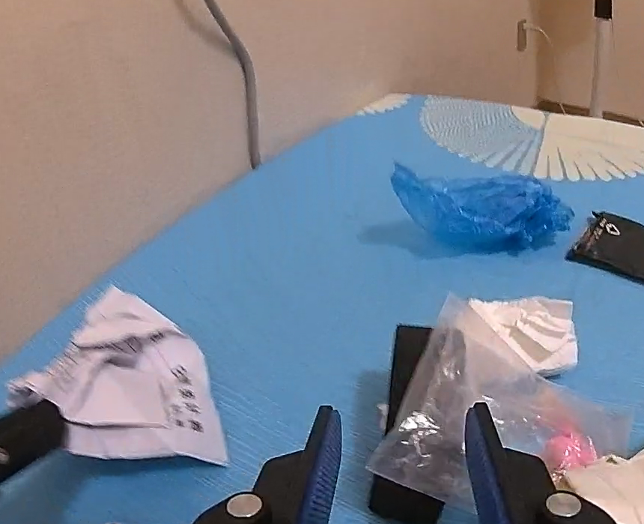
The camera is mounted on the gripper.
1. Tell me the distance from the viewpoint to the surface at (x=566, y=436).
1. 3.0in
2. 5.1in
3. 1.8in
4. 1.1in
2
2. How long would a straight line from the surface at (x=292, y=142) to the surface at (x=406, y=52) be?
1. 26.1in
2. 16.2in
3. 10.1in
3
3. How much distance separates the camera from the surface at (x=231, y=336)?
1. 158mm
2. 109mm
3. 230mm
3
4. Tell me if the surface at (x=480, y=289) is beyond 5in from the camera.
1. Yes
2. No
1
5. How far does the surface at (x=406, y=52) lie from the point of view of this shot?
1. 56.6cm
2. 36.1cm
1
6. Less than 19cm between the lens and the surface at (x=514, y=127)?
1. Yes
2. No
2
